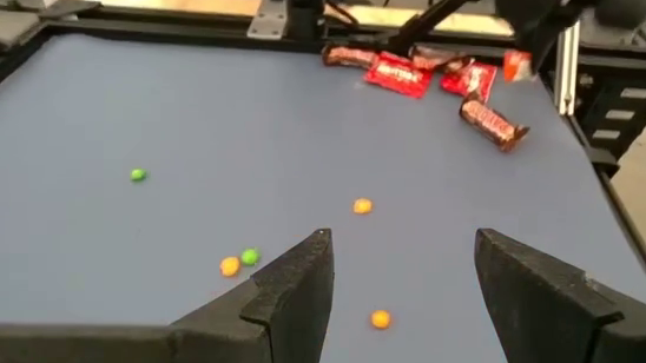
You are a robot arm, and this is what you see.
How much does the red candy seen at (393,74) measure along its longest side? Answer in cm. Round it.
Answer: It comes to about 8 centimeters.
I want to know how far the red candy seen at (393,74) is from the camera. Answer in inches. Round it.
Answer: It's about 21 inches away.
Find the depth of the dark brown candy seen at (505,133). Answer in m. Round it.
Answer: Somewhere near 0.45 meters.
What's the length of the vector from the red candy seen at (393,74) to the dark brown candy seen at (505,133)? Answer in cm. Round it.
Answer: Roughly 18 centimeters.
